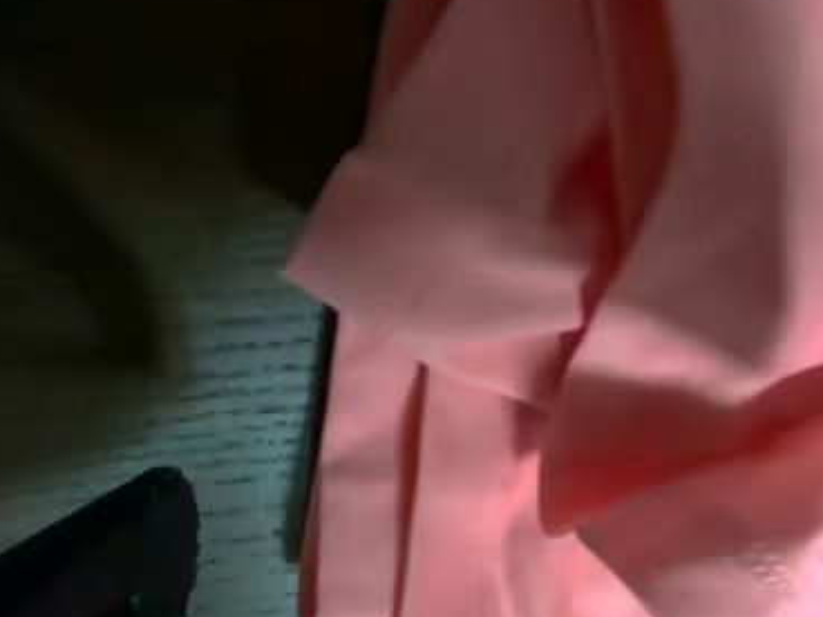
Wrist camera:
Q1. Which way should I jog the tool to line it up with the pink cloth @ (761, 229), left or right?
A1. right

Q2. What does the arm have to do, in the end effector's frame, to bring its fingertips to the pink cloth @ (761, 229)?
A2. right: 0.036 m, up: 0.031 m, forward: 0.019 m

